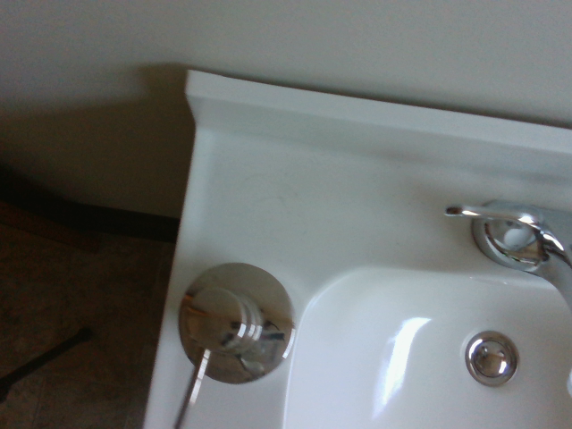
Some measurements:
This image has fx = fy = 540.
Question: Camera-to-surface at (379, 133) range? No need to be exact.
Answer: Approximately 42cm.

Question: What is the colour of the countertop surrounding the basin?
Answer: The countertop is white.

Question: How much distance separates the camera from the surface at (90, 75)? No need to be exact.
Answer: Approximately 48cm.

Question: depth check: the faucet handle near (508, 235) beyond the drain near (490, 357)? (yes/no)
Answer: No.

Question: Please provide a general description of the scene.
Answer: The photo shows the corner of a bathroom-style vanity with a basin, a shiny metal faucet and a metal drain. A round, reflective metal object with a thin rod extending from it is at the left side of the vanity. A plain wall stands behind it, and a dark floor is visible at the left.

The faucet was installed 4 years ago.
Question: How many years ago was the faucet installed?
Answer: The faucet was installed 4 years ago.

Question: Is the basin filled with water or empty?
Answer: Empty of water

